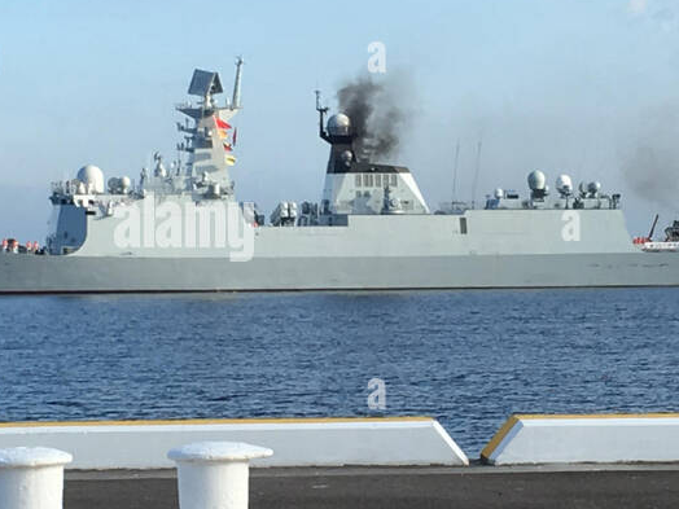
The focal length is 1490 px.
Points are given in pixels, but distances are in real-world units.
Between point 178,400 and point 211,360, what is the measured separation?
435 inches

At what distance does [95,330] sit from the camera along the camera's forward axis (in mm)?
60824

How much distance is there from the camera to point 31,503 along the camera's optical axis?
27.0 feet

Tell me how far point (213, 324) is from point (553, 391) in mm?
29703

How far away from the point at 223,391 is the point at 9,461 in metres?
29.0

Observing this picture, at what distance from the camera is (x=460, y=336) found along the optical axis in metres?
57.7

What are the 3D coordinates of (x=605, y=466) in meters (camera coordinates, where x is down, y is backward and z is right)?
(1.72, -12.31, 2.14)

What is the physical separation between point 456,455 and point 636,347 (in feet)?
132

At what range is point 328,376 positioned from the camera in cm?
4132

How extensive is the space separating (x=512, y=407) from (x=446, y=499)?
22.9 meters

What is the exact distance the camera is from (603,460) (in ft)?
41.3

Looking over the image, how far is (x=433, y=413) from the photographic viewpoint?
31.2m

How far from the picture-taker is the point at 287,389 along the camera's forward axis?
1502 inches

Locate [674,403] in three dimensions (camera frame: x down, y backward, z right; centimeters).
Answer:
(336, -3440, 747)

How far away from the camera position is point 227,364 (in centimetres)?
4511

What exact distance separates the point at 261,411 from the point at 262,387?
5.51 meters

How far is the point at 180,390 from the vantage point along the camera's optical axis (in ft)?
124

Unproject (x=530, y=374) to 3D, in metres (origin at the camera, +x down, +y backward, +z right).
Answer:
(3.28, -41.20, 5.15)
